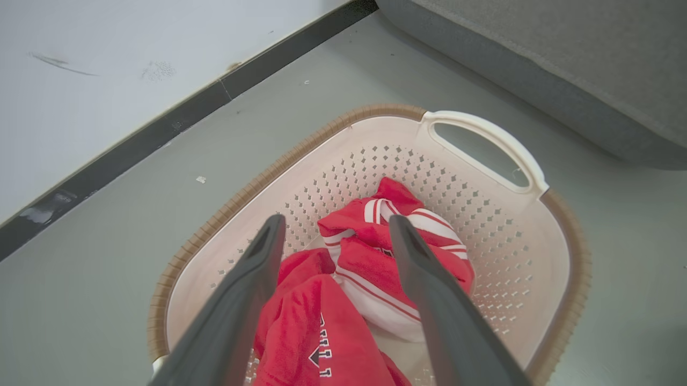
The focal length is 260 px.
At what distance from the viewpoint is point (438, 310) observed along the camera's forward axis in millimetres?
67

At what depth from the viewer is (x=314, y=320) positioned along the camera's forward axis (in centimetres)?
19.0

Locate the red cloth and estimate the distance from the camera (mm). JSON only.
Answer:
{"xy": [301, 332], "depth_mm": 184}

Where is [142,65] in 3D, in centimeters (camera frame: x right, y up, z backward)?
(-27.1, 16.4, -34.4)

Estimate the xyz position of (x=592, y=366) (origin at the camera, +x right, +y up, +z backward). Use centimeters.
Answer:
(26.2, -18.9, -25.5)

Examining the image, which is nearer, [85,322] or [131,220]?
[85,322]

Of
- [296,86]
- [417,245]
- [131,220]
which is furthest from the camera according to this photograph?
[296,86]

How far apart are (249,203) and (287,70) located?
0.366 meters

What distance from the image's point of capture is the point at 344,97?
1.487 ft

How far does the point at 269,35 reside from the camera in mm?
436

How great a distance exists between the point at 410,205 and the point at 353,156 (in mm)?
91

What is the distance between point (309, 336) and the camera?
18.7 cm

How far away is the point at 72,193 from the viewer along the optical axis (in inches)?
15.11

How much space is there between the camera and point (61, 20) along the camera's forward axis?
10.23 inches

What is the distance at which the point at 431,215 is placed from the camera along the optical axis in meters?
0.255

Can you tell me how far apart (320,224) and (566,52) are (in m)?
0.316

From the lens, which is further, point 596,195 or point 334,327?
point 596,195

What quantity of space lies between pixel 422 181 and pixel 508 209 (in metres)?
0.087
